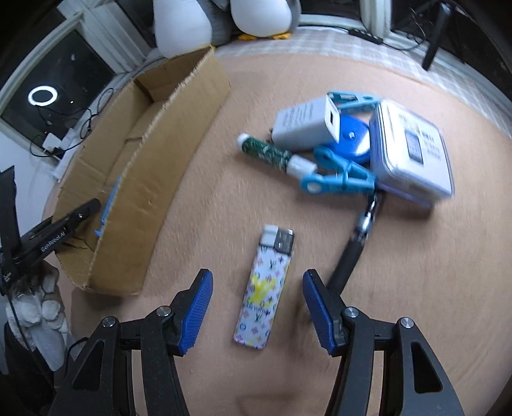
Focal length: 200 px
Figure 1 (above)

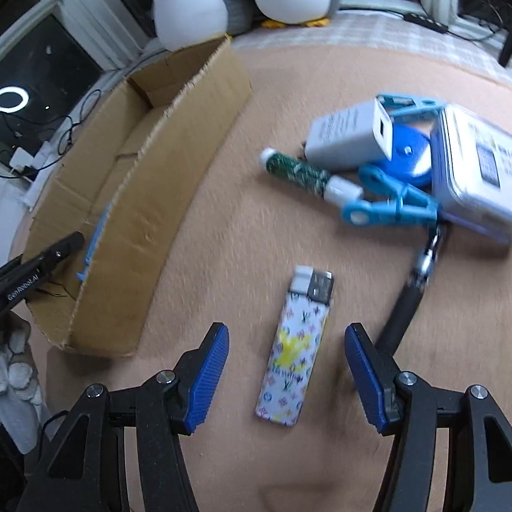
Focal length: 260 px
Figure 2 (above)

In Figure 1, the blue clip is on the right.
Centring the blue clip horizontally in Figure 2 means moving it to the left.
